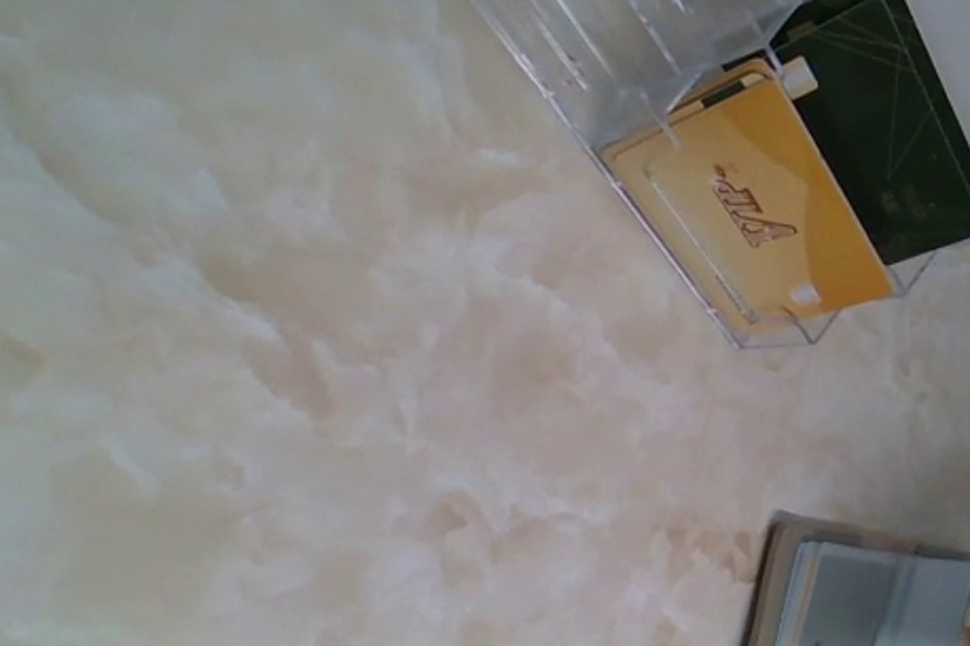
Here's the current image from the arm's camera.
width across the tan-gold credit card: 5.7 cm
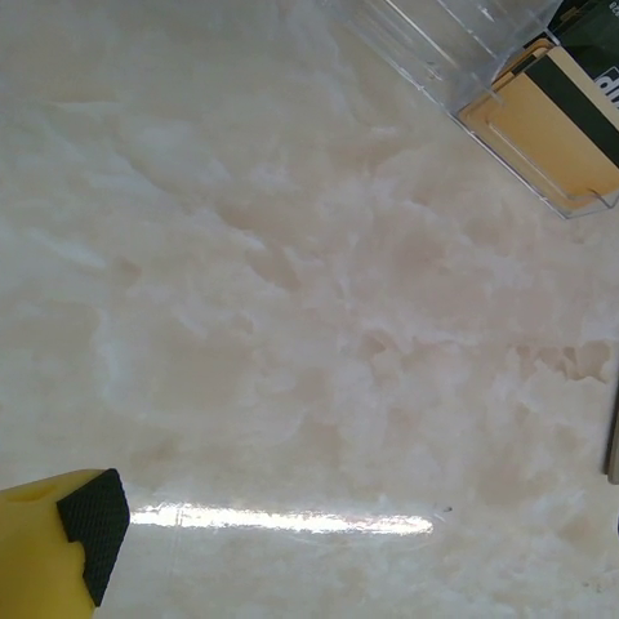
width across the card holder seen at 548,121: 5.9 cm
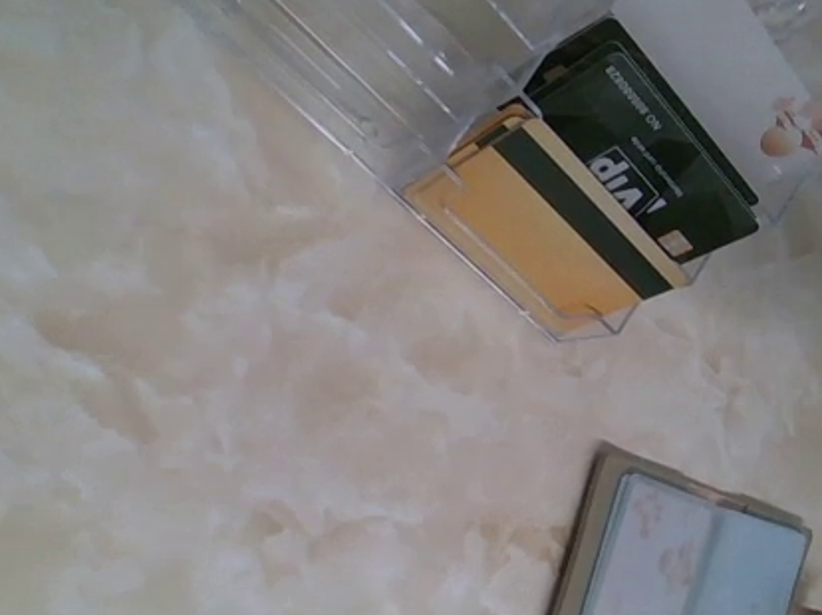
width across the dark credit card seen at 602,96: 3.4 cm
